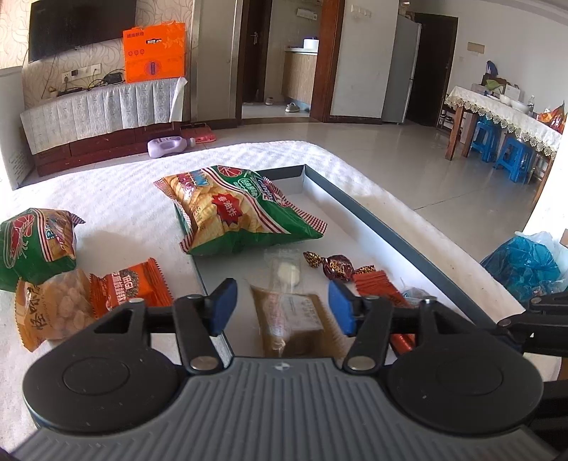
How far does the camera sit from the wrapped candy at (x=337, y=266)? Give it in centimetres. Round it. 22
Please verify whether the lens is less than 20 cm from the point at (x=426, y=329). (yes/no) yes
which is deeper the bench at (x=117, y=209) or the point at (x=180, y=15) point at (x=180, y=15)
I wonder if the green chip bag at (x=238, y=212) is further away from the camera than the point at (x=141, y=34). (yes/no) no
Between the point at (x=452, y=98) and the point at (x=165, y=190), which is at greater depth? point at (x=452, y=98)
From the camera, how far is the tray at (x=401, y=240)? Give it in centimetres. Round it. 23
Is the point at (x=90, y=66) less than 86 cm out from the lens? (yes/no) no
